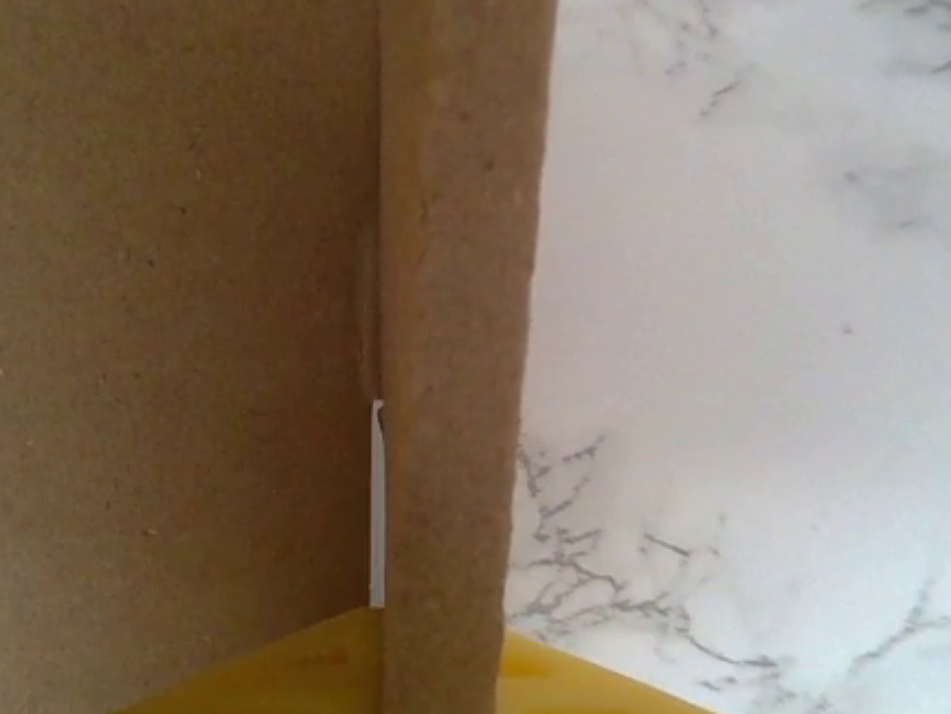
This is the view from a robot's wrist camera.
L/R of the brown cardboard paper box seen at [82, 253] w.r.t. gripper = left
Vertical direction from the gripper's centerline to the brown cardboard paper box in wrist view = up
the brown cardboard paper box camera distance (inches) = 4
